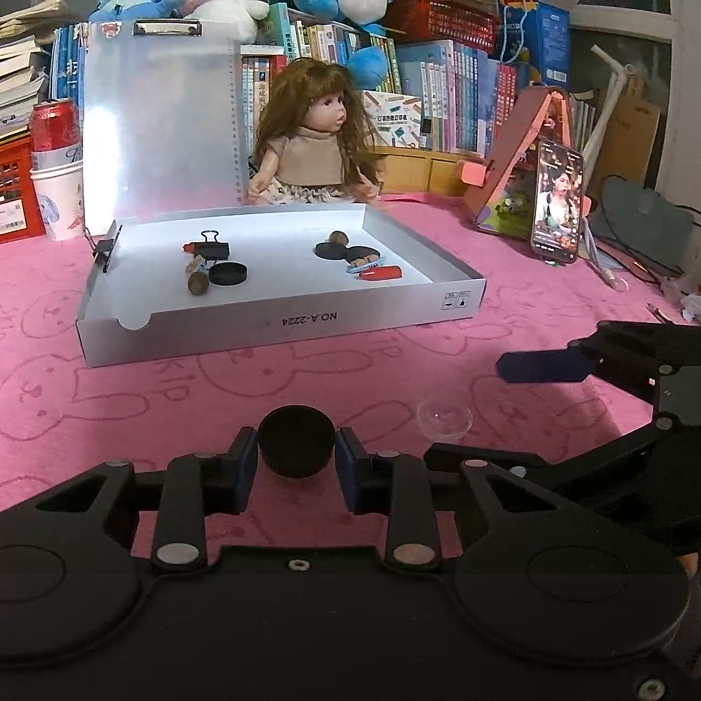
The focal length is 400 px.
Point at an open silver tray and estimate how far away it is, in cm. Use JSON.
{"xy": [280, 329], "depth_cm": 25.7}
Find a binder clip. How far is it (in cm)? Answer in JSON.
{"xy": [215, 248], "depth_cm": 36.5}
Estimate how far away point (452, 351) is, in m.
0.270
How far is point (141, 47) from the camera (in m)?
0.407
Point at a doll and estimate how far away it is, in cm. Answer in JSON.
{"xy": [317, 135], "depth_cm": 49.1}
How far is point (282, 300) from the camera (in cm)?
24.5
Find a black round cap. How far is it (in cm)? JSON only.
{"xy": [297, 442], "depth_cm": 16.4}
